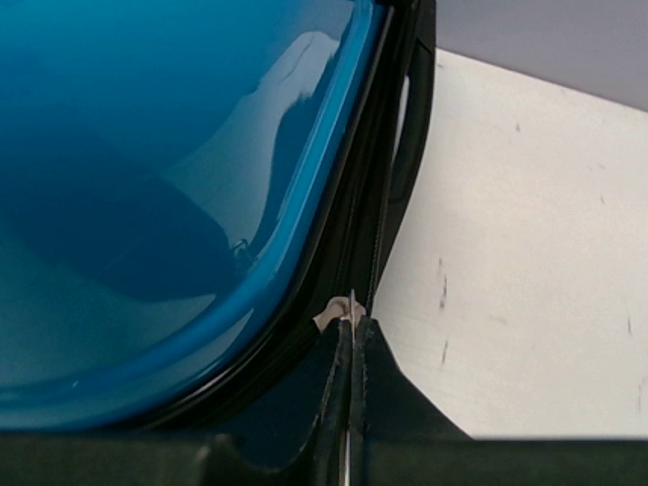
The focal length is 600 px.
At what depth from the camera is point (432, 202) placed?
354 mm

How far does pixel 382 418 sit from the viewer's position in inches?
3.28

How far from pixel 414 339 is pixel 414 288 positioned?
31 mm

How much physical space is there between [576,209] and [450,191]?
3.20 inches

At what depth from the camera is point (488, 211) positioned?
354 mm

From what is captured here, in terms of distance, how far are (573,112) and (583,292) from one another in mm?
165

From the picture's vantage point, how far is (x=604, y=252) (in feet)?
1.122

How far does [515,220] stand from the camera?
351 mm

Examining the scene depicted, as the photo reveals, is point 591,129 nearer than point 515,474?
No

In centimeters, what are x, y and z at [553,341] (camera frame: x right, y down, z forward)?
(11.9, 5.1, 30.0)

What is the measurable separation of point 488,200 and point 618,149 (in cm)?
12.3

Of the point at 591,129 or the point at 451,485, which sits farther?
the point at 591,129

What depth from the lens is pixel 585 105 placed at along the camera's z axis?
1.422 ft

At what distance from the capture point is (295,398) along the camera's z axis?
9.3cm

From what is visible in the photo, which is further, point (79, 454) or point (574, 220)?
point (574, 220)

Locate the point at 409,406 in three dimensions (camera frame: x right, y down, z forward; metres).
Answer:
(0.013, 0.025, 0.089)

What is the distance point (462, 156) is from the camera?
0.382 metres

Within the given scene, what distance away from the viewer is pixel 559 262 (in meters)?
0.334

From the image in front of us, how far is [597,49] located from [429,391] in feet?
0.963

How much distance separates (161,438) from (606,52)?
1.518ft

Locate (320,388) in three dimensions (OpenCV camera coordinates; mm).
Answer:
(-1, 24, 97)
